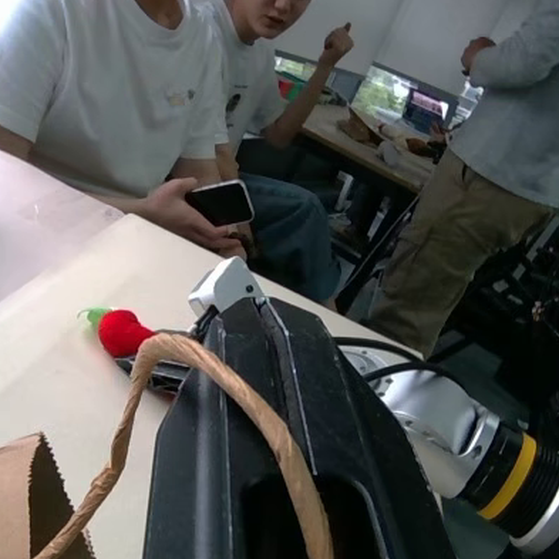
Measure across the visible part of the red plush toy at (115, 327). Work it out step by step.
Real size ≈ 3.4 cm
Edge pixels: (101, 342), (131, 312)
Size in the image = sqrt((131 - 101)^2 + (342 - 312)^2) = 42 px
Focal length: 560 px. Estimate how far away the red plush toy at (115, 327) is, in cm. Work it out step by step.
Distance from the camera = focal length * real size / size in the image = 560 * 3.4 / 42 = 45.3 cm
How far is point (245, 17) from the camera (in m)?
1.23
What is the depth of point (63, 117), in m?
0.77
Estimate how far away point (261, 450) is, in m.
0.06
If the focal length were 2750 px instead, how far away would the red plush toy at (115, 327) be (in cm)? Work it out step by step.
Distance from the camera = focal length * real size / size in the image = 2750 * 3.4 / 42 = 222.6 cm
